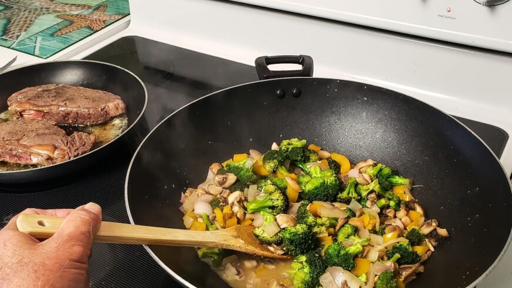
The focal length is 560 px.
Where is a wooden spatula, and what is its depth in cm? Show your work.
Location: (155, 236)
Edges: (16, 223), (287, 257)
Size in the image = sqrt((287 - 16)^2 + (257 - 223)^2) = 273 px
True size: about 25.9 cm
Depth = focal length * true size / size in the image = 560 * 25.9 / 273 = 53.1 cm
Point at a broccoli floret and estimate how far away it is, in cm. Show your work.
Location: (319, 185)
Edges: (299, 184), (338, 186)
Size in the image = sqrt((338 - 299)^2 + (186 - 184)^2) = 39 px
True size: about 4.7 cm
Depth = focal length * true size / size in the image = 560 * 4.7 / 39 = 67.5 cm
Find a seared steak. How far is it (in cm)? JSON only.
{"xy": [26, 142], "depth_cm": 76.2}
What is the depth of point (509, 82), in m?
0.700
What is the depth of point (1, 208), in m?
0.681
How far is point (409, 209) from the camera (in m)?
0.659
